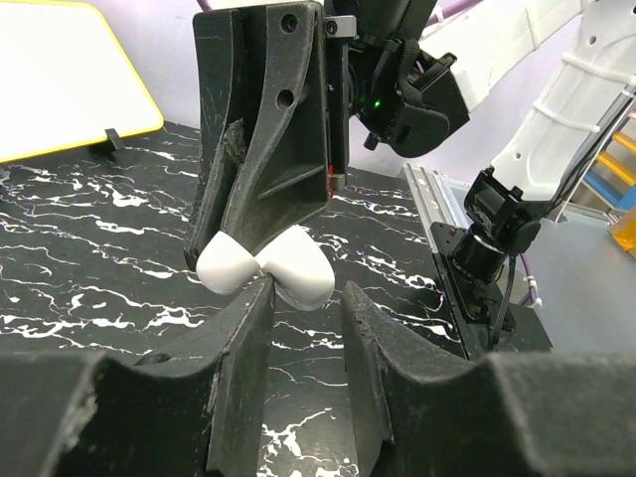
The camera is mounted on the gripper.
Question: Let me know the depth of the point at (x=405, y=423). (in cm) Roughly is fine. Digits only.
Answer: 5

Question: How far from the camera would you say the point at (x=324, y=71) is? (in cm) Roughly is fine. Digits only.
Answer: 19

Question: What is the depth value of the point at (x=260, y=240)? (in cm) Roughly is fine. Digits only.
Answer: 17

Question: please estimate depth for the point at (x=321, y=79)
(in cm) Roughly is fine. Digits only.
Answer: 18

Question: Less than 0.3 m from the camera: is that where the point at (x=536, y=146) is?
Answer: Nope.

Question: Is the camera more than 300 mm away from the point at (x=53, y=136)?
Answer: Yep.

